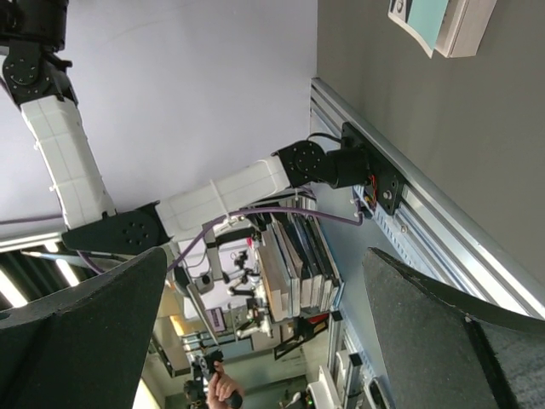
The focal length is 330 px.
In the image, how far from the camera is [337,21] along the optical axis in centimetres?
56.5

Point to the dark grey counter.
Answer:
[400,118]

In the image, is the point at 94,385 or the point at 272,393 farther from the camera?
the point at 272,393

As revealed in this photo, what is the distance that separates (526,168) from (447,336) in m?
0.255

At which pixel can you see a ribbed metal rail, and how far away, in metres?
(443, 231), 0.388 metres

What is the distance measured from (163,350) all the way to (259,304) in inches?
98.27

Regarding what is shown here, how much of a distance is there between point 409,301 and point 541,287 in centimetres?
25.2

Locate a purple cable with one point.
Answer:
(296,210)

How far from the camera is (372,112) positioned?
506 mm

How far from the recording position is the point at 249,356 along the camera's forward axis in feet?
17.634

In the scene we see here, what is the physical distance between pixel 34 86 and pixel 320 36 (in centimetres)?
50.0

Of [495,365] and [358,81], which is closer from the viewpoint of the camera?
[495,365]

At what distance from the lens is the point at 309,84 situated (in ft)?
2.507

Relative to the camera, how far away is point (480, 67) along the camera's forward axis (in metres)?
0.292

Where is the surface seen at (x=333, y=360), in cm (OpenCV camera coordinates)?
(17.1, 42.6, 92.6)

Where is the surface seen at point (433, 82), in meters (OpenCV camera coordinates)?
(0.174, -0.135, 0.356)

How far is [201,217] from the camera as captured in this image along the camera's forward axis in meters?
0.473

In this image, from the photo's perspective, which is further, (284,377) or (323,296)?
(284,377)

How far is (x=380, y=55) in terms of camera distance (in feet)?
1.487

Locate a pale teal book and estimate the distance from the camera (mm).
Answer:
(425,17), 305 mm

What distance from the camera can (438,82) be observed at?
0.348 meters
